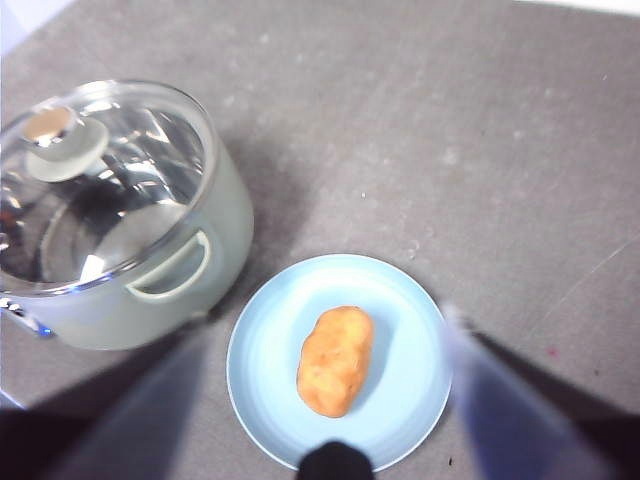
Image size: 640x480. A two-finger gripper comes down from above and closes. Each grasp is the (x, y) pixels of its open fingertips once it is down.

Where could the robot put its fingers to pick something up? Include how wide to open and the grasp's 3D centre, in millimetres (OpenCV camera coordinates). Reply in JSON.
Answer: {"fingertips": [[293, 353], [381, 371]], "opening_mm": 79, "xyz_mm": [8, 107, 391]}

